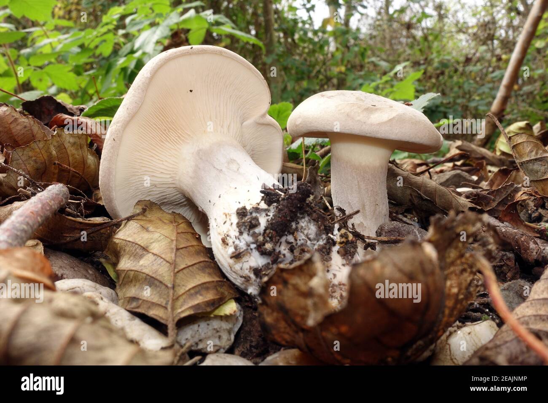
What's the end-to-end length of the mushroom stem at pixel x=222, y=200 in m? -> 0.086 m.
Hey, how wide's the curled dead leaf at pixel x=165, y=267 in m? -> 0.055 m.
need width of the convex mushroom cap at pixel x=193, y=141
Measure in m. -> 0.100 m.
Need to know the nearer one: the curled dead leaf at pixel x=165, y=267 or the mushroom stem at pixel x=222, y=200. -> The curled dead leaf.
